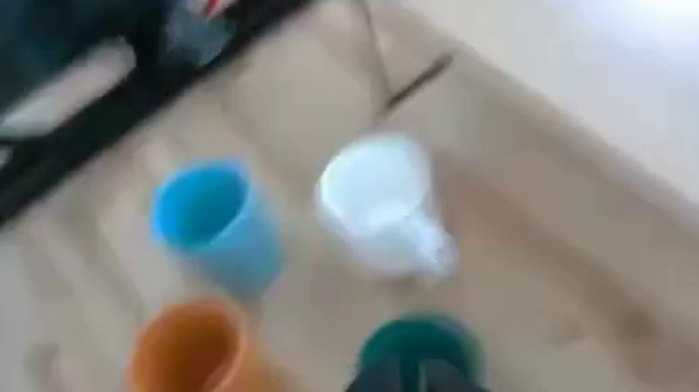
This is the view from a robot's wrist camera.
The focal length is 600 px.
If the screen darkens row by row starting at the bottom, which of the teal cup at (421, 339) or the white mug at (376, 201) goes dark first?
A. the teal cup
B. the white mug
A. the teal cup
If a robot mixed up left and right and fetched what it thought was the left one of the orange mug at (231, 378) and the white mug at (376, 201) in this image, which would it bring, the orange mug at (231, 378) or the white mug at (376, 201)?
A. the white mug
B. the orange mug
A. the white mug
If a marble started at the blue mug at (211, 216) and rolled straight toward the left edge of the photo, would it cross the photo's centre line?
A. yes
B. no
B. no
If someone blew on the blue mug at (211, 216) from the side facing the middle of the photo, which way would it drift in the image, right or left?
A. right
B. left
B. left
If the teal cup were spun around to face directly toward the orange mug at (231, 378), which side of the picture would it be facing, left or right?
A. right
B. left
B. left
